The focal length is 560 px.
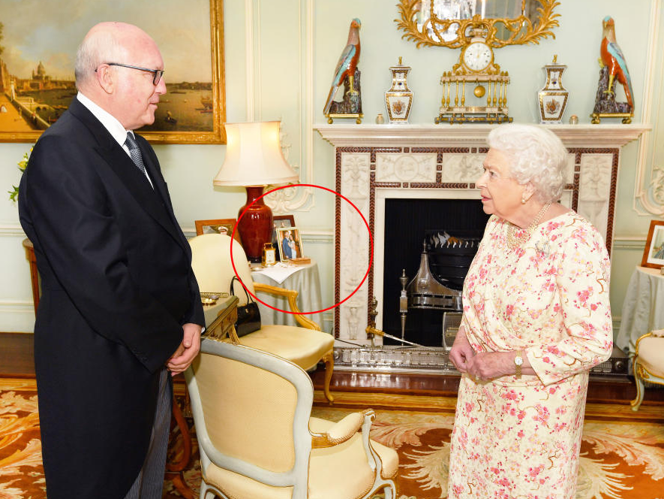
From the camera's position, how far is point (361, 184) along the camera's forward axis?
13.2 ft

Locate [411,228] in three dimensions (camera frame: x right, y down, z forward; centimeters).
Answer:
(61, -16, 432)

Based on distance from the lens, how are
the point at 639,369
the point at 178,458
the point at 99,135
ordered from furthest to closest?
the point at 639,369 → the point at 178,458 → the point at 99,135

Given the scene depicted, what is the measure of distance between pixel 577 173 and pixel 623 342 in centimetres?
118

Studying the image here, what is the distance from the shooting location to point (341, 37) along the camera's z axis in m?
4.00

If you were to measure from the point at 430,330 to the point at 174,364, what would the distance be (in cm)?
318

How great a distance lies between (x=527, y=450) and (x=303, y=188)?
9.79 feet

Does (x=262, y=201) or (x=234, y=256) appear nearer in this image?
(x=234, y=256)

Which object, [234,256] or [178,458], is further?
[234,256]

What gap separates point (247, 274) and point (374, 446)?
156 centimetres

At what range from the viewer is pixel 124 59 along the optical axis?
1.44m

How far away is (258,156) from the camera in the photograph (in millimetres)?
3484

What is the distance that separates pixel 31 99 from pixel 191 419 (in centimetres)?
279

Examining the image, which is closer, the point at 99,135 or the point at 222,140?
the point at 99,135

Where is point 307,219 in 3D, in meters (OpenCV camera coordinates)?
(-0.18, -0.23, 4.24)

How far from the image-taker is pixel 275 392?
151cm

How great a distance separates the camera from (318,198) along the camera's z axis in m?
4.22

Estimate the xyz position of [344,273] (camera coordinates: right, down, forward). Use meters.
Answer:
(0.09, 0.18, 4.11)

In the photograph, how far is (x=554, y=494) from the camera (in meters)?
1.49

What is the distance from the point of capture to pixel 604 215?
391 cm

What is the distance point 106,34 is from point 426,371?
9.50 ft

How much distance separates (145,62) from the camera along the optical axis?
58.0 inches

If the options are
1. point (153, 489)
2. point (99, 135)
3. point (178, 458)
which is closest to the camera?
point (99, 135)
